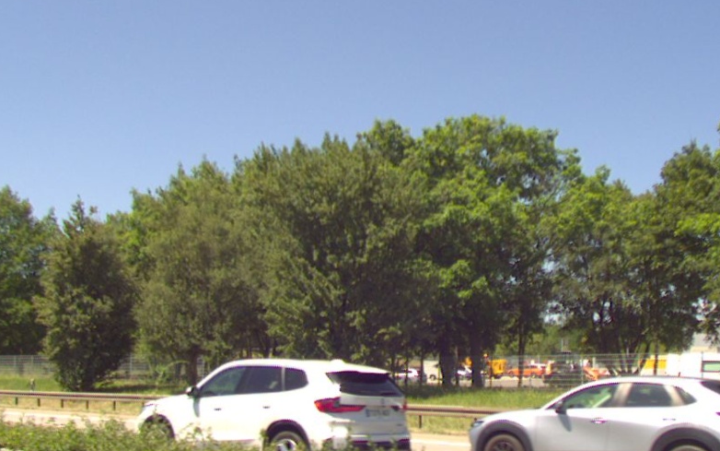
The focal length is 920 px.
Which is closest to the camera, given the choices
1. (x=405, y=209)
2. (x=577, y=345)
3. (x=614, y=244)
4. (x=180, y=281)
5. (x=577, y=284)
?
(x=405, y=209)

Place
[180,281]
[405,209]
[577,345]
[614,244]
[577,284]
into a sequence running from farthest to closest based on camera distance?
[577,345] > [577,284] > [614,244] > [180,281] > [405,209]

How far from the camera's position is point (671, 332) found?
4925 centimetres

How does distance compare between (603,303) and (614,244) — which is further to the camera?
(603,303)

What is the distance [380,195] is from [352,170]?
5.02 ft

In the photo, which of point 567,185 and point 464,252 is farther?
point 567,185

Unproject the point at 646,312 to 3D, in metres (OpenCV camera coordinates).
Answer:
(15.55, 4.54, 49.57)

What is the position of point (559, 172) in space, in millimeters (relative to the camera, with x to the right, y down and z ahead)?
(9684, -2435, 45231)

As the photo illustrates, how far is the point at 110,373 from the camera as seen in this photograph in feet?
154

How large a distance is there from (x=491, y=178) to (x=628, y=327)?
50.4 ft

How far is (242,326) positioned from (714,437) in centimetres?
3286

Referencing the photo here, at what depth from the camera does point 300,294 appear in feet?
116

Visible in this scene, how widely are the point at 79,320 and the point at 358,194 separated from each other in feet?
59.1

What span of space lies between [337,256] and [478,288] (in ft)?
25.3

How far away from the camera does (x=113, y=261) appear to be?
4498 cm

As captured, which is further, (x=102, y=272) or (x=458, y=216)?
(x=102, y=272)

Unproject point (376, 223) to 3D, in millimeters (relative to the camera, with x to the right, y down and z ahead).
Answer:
(621, -39, 34458)

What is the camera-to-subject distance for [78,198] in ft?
150

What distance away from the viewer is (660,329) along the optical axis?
49.6 m

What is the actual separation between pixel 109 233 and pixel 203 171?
14603mm

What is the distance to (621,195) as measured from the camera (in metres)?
45.2

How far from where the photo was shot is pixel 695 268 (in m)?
43.3

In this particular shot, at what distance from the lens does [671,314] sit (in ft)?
159
